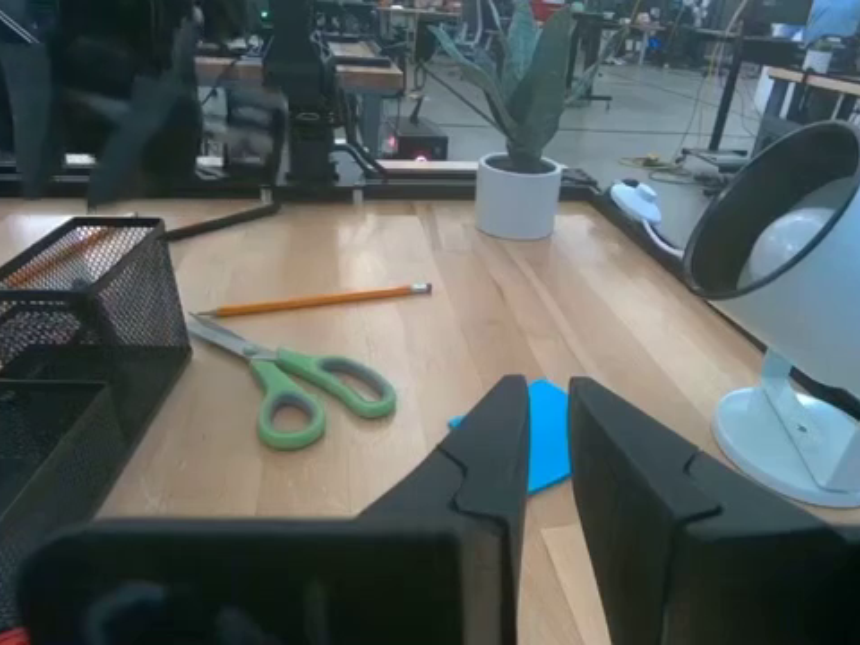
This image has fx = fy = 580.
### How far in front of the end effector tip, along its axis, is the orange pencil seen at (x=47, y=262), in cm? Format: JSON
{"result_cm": 20.0}

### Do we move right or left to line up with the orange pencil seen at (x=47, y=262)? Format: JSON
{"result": "left"}

